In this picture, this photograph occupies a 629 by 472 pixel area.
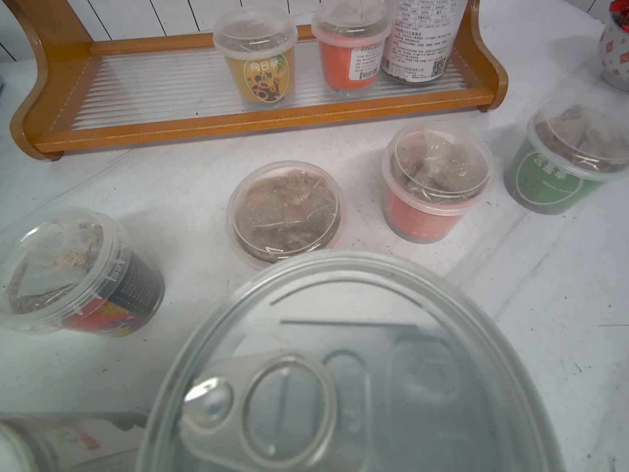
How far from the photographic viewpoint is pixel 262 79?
252mm

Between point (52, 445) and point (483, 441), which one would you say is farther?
point (52, 445)

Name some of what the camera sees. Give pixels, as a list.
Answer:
- silver tin (348,367)

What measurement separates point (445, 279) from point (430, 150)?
0.09 m

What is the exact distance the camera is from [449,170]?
0.17 m

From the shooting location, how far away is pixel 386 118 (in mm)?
284

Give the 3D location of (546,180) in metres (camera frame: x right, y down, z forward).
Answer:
(0.184, -0.041, 0.202)

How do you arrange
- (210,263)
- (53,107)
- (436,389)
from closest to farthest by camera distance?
(436,389) → (210,263) → (53,107)

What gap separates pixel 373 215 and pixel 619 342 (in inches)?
7.48

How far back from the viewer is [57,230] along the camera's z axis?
0.541 feet

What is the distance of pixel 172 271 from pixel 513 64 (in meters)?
0.45

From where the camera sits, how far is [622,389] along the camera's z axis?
0.16 meters

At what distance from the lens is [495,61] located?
0.905 feet

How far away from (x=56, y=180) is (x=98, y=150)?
0.146 ft

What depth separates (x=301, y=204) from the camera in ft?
0.54

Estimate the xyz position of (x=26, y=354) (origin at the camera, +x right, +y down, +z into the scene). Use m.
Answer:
(-0.194, 0.075, 0.188)

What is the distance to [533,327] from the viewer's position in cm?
18.1
